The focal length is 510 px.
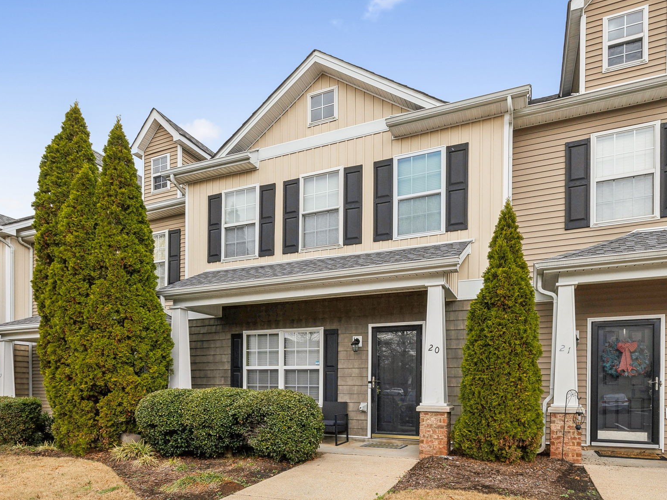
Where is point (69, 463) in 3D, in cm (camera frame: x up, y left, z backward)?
(-300, 369, -732)

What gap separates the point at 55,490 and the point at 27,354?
10.7m

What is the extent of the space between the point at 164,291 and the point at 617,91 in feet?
27.0

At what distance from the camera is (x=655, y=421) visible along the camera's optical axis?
23.5 ft

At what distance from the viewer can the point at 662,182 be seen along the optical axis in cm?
741

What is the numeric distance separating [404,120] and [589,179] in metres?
3.09

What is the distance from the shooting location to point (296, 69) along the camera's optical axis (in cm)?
980

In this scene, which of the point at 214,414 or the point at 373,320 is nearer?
the point at 214,414

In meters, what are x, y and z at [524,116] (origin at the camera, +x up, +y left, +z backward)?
(2.19, -3.12, -8.26)

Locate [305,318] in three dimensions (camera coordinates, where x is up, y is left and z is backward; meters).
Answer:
(-1.28, 0.51, -9.54)

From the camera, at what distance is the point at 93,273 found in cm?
835

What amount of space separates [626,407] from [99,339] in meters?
8.04

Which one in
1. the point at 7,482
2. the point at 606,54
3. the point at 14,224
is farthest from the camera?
the point at 14,224

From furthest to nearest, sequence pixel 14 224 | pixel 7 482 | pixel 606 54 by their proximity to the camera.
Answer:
pixel 14 224, pixel 606 54, pixel 7 482

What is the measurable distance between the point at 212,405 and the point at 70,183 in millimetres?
5327

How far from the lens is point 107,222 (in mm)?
8462

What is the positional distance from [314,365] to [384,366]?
4.61ft

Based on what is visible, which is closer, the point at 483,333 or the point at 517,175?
the point at 483,333

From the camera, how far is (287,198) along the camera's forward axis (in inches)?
392

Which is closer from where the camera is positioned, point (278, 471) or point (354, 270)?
point (278, 471)

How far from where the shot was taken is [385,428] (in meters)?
8.50

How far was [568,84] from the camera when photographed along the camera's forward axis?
30.8 ft

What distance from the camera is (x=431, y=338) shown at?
7049mm
